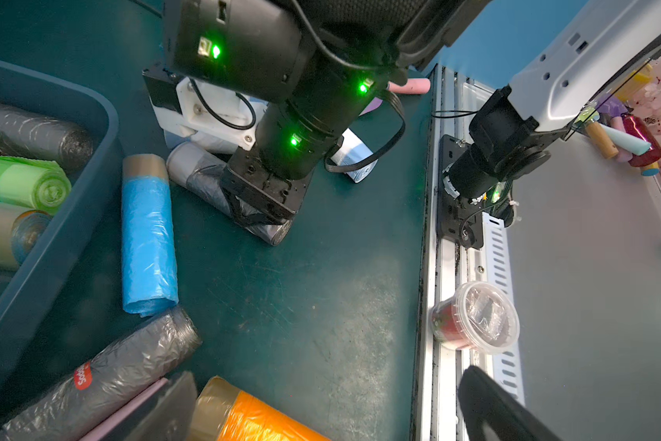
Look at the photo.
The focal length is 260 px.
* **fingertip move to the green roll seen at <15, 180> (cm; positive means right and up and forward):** [-26.5, 1.9, 15.5]
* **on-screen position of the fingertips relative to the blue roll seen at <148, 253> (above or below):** below
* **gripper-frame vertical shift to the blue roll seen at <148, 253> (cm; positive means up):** -3.9
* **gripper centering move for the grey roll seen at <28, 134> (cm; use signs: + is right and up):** [-27.6, 4.9]
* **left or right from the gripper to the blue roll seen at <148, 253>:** left
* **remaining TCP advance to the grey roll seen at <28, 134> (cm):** 19.2
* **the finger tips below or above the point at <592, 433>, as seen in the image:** above
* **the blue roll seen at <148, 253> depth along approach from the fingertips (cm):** 13.6
